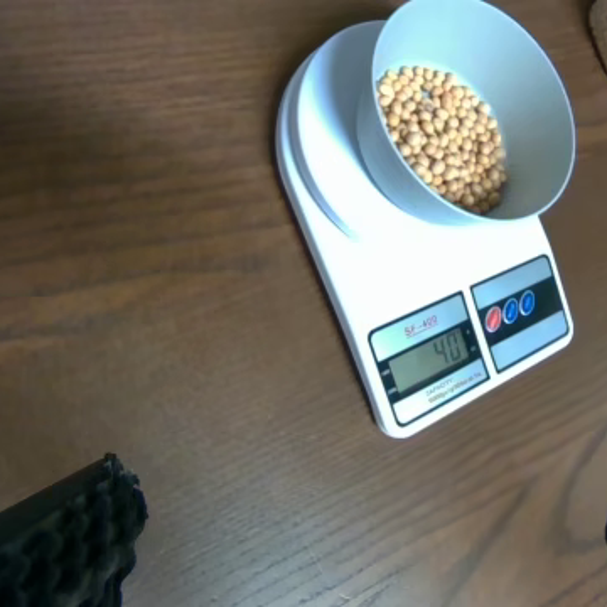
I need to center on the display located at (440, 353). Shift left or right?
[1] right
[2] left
1

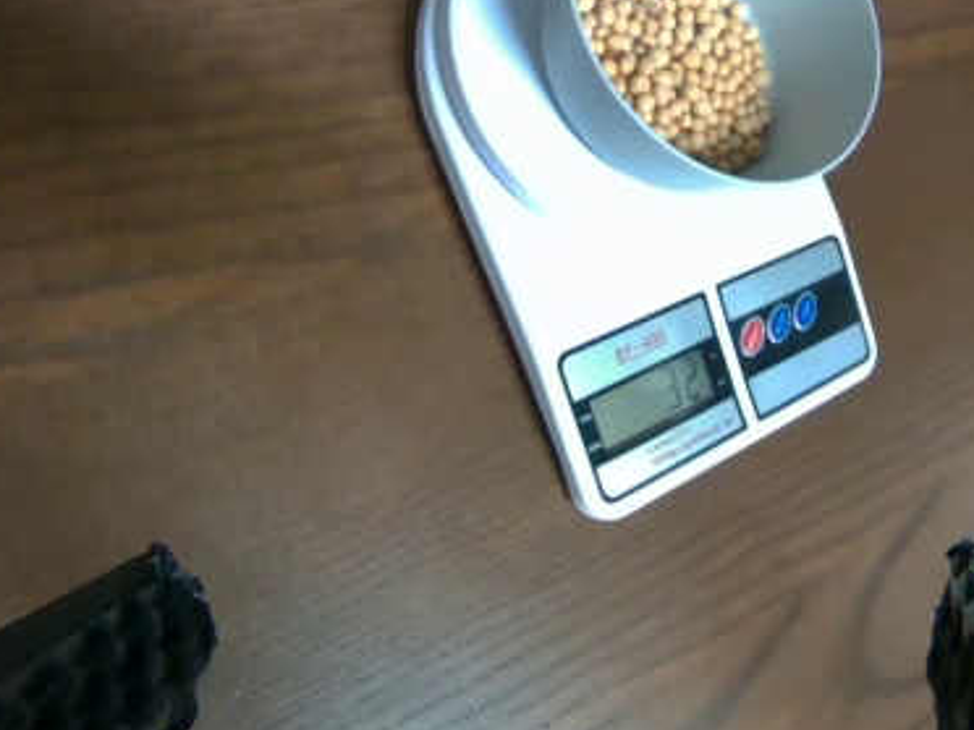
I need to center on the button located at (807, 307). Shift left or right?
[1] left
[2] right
2

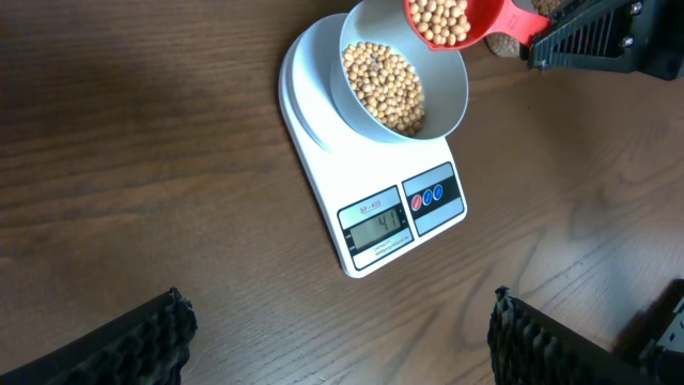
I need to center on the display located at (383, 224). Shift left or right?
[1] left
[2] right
2

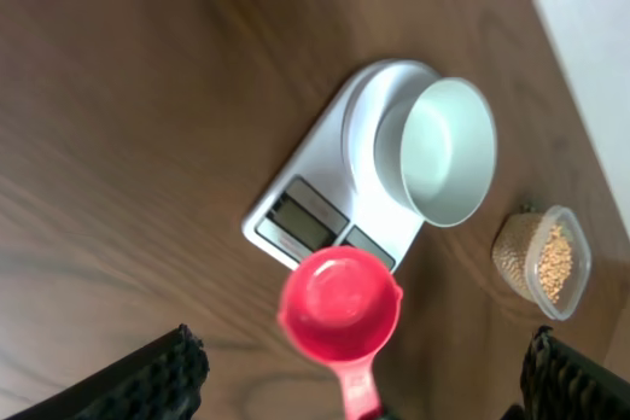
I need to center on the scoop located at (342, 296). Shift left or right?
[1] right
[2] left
2

